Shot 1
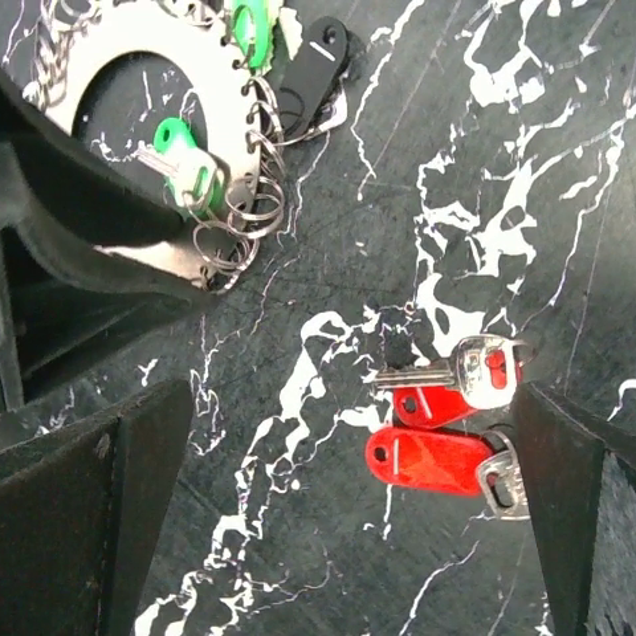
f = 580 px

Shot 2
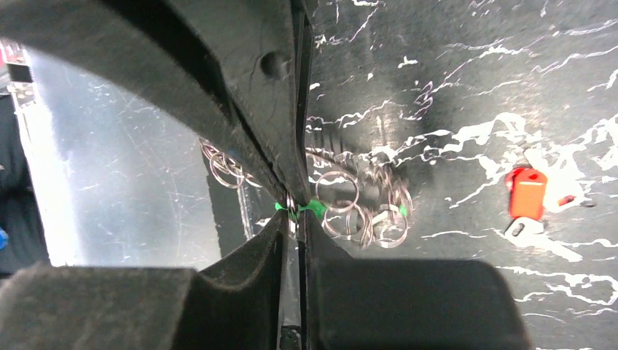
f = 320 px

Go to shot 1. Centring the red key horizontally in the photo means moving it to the left.
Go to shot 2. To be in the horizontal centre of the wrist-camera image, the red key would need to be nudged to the left.
